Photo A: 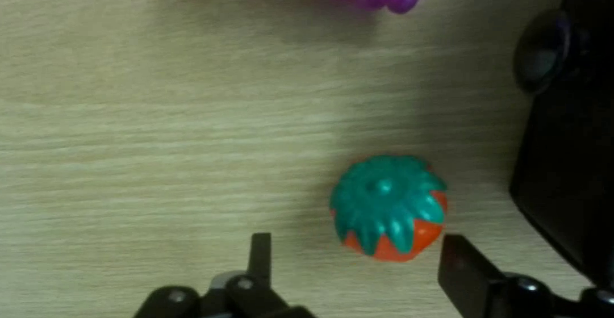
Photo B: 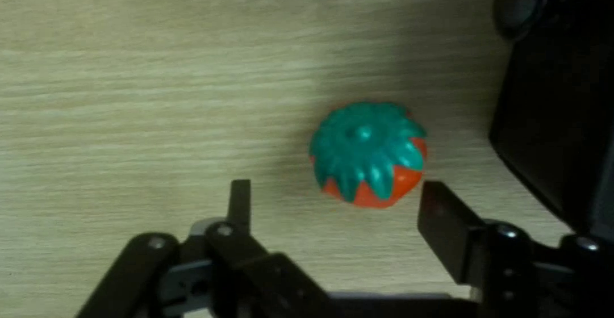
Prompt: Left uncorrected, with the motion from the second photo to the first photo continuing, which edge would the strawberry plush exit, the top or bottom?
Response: bottom

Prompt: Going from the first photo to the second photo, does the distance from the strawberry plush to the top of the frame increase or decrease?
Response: decrease

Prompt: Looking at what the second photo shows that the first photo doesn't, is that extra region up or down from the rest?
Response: down

